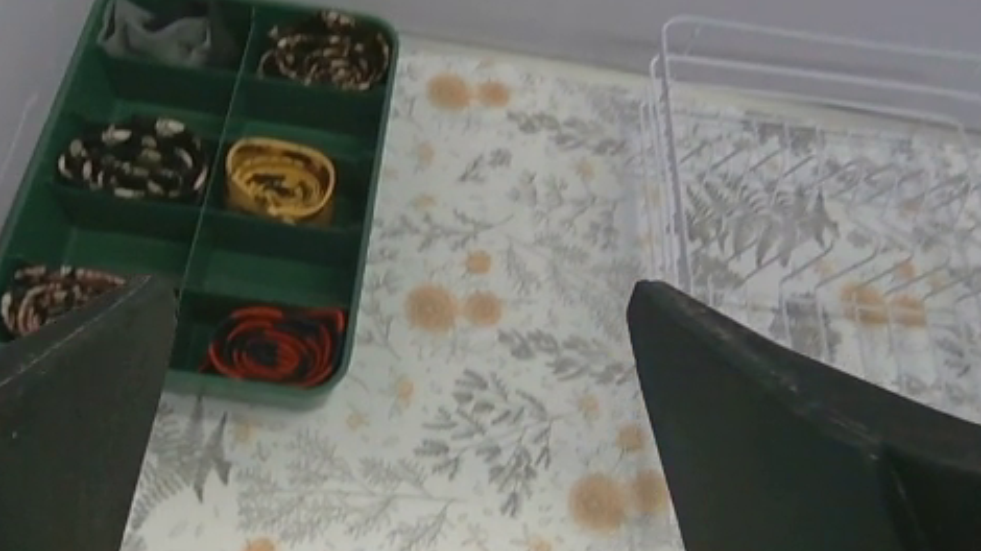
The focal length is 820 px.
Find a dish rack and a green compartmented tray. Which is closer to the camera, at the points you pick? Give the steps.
Dish rack: pixel (863, 199), depth ≈ 71.7 cm
Green compartmented tray: pixel (226, 257), depth ≈ 62.7 cm
Depths: 62.7 < 71.7
Answer: green compartmented tray
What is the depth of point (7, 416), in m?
0.088
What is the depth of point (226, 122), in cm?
59.6
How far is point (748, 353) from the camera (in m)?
0.105
